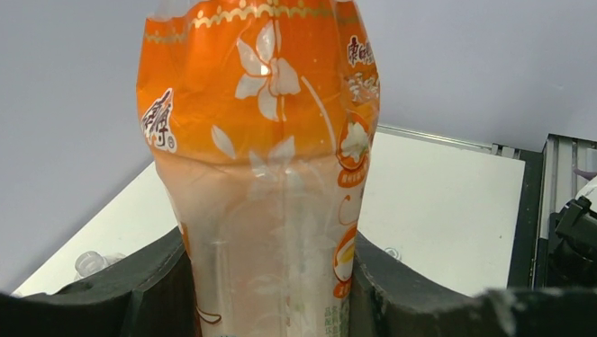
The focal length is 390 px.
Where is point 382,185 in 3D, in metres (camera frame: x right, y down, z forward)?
(0.153, 0.031, 0.717)

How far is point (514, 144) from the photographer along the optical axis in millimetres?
793

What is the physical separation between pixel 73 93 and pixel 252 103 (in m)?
0.699

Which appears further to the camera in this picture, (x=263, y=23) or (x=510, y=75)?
(x=510, y=75)

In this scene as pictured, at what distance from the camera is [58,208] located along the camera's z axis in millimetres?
672

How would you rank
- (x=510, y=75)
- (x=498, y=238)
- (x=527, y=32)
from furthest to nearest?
1. (x=510, y=75)
2. (x=527, y=32)
3. (x=498, y=238)

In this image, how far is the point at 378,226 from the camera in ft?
2.126

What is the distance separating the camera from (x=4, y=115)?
555 mm

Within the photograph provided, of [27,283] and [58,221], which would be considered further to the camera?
[58,221]

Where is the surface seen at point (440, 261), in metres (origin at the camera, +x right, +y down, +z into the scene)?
(0.214, 0.139, 0.589)

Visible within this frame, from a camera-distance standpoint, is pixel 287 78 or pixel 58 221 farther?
pixel 58 221

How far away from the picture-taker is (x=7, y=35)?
1.752 feet

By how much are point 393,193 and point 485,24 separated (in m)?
0.331

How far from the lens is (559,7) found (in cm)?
61.5

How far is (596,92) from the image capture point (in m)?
0.669

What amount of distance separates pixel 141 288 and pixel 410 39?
2.535 ft

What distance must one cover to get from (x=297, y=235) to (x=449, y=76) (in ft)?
2.534

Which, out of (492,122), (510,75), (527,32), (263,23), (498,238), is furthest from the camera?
(492,122)

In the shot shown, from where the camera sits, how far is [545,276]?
0.538m

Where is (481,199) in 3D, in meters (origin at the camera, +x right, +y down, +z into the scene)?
(0.312, 0.052, 0.671)

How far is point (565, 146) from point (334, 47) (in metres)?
0.828

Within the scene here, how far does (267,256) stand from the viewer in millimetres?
77
